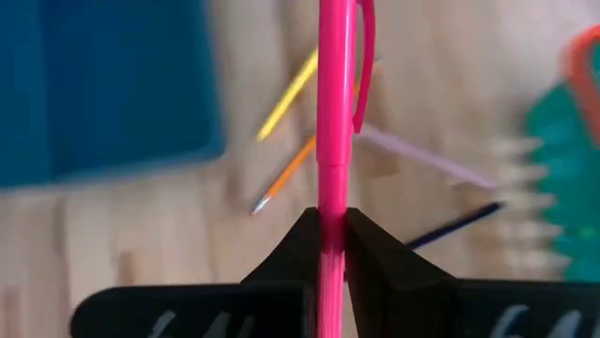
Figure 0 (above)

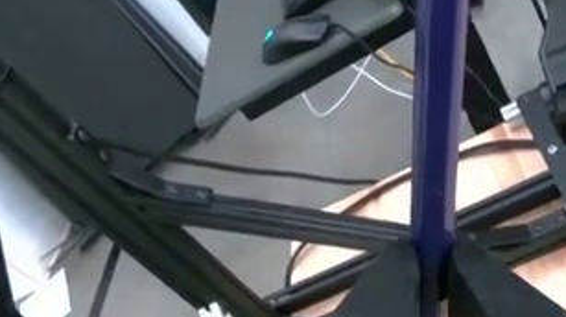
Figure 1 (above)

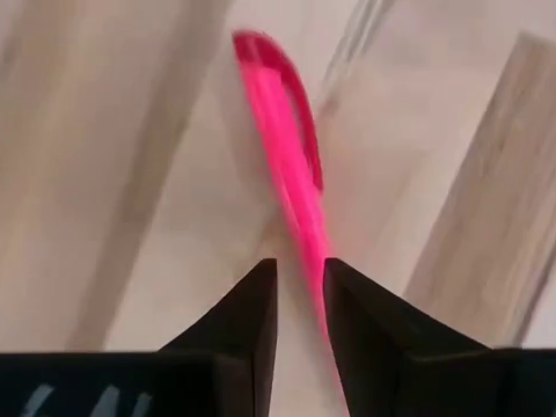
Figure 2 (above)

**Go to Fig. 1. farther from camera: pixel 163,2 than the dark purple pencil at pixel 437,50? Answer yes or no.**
Yes

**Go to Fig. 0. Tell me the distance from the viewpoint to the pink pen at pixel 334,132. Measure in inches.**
3.7 in

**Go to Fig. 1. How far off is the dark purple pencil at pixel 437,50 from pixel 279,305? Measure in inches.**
21.5 in

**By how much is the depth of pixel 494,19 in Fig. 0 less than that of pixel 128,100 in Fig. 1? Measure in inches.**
105.1 in

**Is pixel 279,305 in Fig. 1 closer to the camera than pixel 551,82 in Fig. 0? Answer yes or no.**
No

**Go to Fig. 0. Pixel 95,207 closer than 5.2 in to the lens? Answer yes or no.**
No

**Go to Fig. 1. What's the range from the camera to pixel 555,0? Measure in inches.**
15.8 in

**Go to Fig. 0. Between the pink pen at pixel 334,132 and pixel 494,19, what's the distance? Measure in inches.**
12.2 in

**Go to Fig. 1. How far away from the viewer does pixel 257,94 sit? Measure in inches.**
35.7 in

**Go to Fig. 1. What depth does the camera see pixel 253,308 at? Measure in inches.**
21.5 in

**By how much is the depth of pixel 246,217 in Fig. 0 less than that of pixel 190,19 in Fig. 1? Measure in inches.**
123.4 in

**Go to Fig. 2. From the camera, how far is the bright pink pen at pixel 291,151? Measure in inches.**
4.5 in

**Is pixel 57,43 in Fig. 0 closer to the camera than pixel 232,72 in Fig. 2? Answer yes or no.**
No

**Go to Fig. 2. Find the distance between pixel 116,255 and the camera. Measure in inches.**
5.0 in

